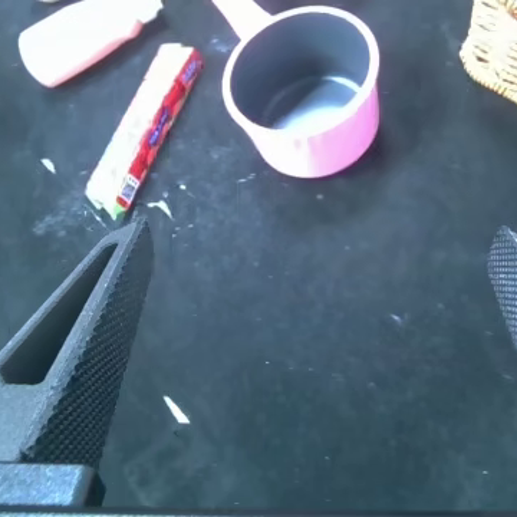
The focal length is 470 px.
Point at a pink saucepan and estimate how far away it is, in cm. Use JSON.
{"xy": [299, 81], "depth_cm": 31.1}
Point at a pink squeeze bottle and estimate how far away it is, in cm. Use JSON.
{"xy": [69, 40], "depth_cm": 36.0}
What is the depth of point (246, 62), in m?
0.28
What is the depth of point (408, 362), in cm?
24.5
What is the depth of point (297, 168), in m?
0.28
